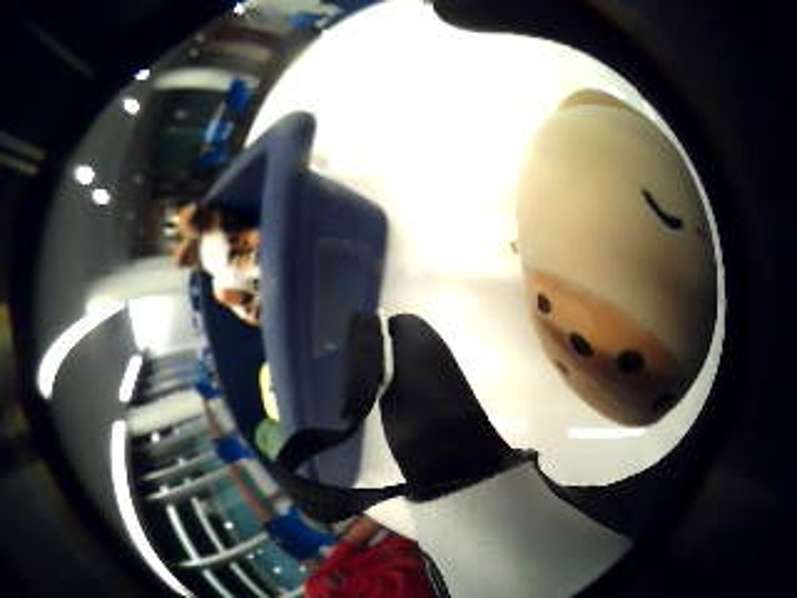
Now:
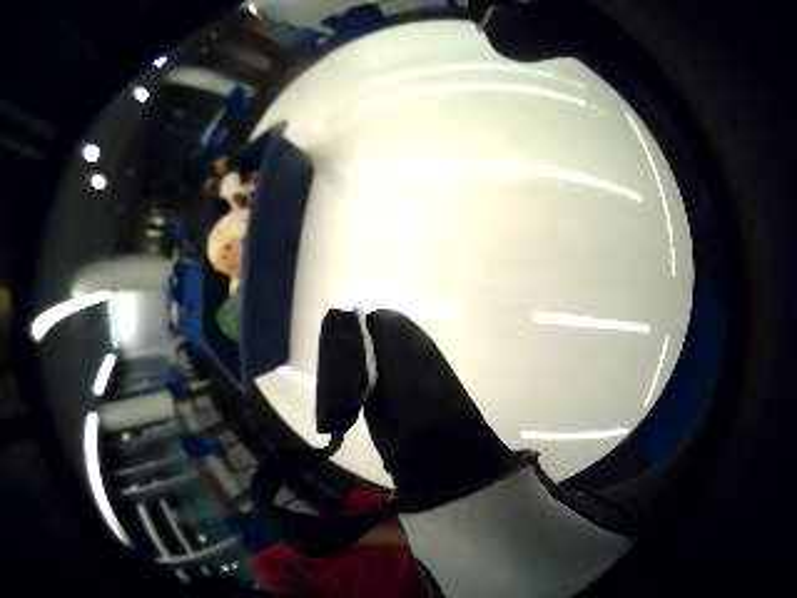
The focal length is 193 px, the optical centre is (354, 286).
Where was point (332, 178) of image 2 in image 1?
[439, 273]
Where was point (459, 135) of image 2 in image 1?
out of view
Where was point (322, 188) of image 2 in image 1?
[415, 288]
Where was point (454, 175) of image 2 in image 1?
out of view
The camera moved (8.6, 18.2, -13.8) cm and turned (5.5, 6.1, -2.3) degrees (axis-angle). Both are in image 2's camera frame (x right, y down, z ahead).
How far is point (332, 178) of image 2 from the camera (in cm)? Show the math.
Match in image 1: (439, 273)
Lens distortion: too large to triangulate
Depth ≈ 28.5 cm
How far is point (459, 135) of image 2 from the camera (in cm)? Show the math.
Match in image 1: out of view, so can't triangulate
Depth ≈ 17.7 cm
